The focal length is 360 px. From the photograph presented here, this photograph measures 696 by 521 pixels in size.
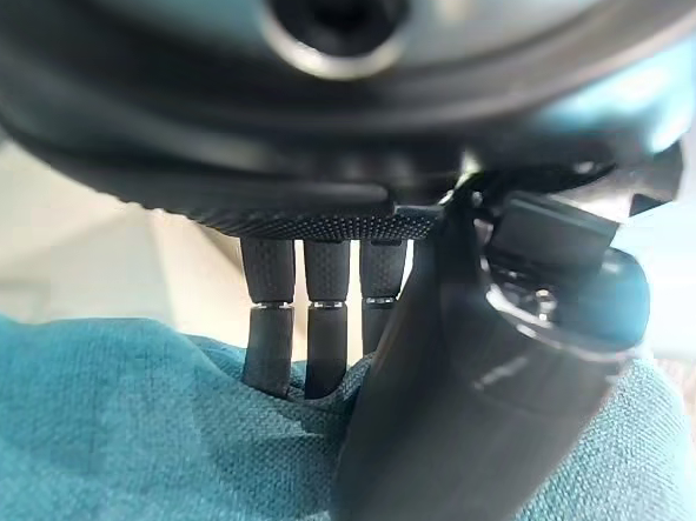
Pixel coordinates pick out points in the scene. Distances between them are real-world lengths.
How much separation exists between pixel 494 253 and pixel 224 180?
0.159ft

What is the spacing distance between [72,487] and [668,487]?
153mm

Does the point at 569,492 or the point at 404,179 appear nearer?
the point at 404,179

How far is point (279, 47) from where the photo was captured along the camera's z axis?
0.048 m

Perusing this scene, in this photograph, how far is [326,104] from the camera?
52mm

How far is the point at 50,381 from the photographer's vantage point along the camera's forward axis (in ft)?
0.301

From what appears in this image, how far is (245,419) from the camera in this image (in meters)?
0.089

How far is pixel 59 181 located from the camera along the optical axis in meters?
0.300

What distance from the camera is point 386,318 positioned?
0.126 m

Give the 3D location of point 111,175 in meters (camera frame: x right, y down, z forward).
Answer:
(-0.040, -0.014, 0.064)

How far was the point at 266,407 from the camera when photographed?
3.63 inches

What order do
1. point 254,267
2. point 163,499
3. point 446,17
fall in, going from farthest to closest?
point 254,267 > point 163,499 > point 446,17

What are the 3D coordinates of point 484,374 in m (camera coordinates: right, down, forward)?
(0.023, 0.019, 0.058)

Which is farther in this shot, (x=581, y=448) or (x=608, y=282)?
(x=581, y=448)

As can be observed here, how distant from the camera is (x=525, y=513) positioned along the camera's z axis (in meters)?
0.078

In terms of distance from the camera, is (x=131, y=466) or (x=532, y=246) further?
(x=131, y=466)

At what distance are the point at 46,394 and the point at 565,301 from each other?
118 mm

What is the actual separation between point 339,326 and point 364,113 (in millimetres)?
93

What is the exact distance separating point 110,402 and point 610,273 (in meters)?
0.114

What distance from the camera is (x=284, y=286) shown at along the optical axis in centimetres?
12.8

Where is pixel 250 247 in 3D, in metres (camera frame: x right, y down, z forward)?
(-0.030, -0.004, 0.114)

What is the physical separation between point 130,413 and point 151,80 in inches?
3.07

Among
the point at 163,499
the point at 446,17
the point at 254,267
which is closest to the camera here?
the point at 446,17
